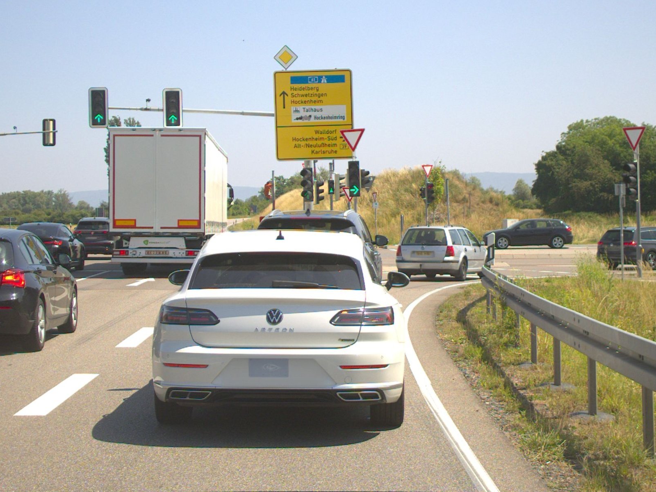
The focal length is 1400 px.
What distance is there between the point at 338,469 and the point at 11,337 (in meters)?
7.43

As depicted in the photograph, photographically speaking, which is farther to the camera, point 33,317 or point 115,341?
point 115,341

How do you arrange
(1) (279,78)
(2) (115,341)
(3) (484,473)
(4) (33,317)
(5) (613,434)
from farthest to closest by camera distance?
(1) (279,78)
(2) (115,341)
(4) (33,317)
(5) (613,434)
(3) (484,473)

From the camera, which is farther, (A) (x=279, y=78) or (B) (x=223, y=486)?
(A) (x=279, y=78)

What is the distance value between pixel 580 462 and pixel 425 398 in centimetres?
284

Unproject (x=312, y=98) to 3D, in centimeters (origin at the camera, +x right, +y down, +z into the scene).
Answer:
(-52, -495, 4733)

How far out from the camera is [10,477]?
824cm

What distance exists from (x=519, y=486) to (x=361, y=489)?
36.8 inches

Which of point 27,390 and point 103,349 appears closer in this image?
point 27,390

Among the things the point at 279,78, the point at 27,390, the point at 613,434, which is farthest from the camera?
the point at 279,78

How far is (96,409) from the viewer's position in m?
11.3

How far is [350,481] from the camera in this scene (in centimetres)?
829

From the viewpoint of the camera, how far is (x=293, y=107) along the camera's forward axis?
47317 millimetres

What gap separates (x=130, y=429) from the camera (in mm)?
10267

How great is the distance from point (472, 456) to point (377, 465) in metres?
0.77

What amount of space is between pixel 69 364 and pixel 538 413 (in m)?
5.57

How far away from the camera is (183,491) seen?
26.2 feet

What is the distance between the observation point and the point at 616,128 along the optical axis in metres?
42.3

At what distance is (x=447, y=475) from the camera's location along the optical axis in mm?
8468

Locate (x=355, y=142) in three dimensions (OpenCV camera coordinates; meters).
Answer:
(0.91, -3.46, 47.42)

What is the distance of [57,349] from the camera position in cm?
1649

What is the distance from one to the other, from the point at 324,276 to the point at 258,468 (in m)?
1.50

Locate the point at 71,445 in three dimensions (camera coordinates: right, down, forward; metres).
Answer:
(-1.73, 1.34, 9.49)
